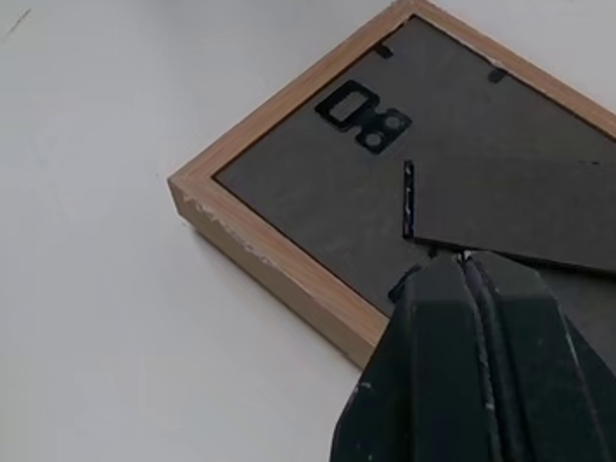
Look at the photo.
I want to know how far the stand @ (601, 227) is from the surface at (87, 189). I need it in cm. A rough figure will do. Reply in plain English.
A string stretched from the stand @ (601, 227) to the surface at (87, 189) would measure 17 cm.
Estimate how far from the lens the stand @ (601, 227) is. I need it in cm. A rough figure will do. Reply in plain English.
Along the camera's viewing axis, the stand @ (601, 227) is 19 cm out.
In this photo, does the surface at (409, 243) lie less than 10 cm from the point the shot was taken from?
No
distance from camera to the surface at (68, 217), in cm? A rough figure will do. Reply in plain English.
The camera sees the surface at (68, 217) at a depth of 24 cm.
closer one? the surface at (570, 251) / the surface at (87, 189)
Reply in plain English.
In this photo, of the surface at (570, 251) and the surface at (87, 189), the one closer to the camera is the surface at (570, 251).
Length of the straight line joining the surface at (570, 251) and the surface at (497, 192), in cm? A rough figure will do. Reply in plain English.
The distance separating the surface at (570, 251) and the surface at (497, 192) is roughly 3 cm.
